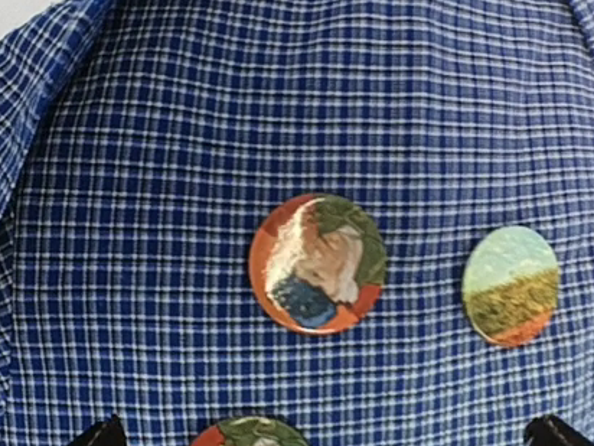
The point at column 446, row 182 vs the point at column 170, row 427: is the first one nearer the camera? No.
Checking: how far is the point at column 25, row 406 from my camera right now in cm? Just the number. 12.9
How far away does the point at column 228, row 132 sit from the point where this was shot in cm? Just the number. 15.0
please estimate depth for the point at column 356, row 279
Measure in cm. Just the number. 15.1
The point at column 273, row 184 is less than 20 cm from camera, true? Yes.
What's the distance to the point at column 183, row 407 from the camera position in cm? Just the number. 14.1
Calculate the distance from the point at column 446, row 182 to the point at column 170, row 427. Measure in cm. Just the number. 12.1
